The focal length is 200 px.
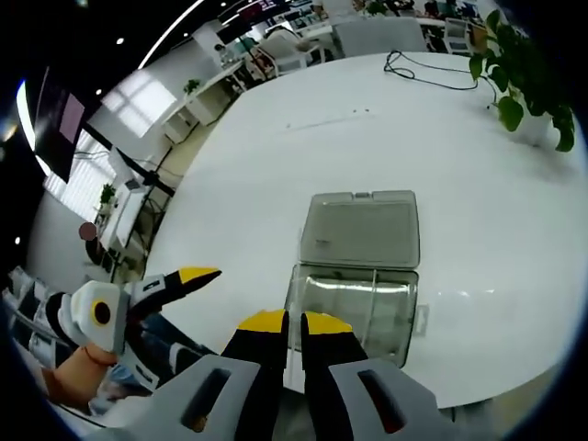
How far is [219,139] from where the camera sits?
0.709 metres

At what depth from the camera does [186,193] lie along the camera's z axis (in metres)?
0.610

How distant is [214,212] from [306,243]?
0.301 m

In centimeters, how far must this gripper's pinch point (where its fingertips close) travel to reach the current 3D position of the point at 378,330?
15.0

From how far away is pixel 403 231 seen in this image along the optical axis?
0.226m

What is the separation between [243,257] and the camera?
1.177 feet

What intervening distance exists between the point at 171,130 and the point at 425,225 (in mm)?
4952

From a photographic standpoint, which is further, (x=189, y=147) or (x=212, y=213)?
(x=189, y=147)

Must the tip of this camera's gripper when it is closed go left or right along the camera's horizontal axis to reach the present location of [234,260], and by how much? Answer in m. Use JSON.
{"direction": "left", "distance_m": 0.121}

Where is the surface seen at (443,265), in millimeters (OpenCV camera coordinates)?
(201, 55, 202)

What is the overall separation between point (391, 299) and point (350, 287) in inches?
2.38

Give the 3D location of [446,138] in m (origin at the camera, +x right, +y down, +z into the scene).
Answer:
(0.307, -0.175, 0.273)

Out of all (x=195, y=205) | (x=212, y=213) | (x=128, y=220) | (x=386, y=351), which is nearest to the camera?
(x=386, y=351)

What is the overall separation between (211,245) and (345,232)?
12.02 inches

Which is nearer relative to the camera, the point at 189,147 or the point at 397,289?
the point at 397,289

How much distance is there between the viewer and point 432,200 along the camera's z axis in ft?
0.808

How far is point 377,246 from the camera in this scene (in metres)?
0.235

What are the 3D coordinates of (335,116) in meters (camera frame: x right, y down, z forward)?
(0.107, -0.283, 0.441)

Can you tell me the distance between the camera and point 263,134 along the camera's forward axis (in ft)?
1.806

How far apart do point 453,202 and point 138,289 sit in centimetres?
44.9

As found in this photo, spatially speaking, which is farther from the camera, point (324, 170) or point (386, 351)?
point (324, 170)

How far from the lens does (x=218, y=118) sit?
10.616ft

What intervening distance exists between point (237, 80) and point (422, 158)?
13.083 feet

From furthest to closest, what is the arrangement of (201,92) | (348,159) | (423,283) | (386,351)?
(201,92) > (348,159) > (423,283) > (386,351)

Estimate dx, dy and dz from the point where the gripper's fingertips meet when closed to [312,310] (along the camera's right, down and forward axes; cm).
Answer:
(2.2, 6.0, 13.2)

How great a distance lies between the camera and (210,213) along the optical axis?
18.73 inches

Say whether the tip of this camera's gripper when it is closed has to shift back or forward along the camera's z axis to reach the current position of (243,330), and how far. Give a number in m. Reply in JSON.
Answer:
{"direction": "back", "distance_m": 0.047}
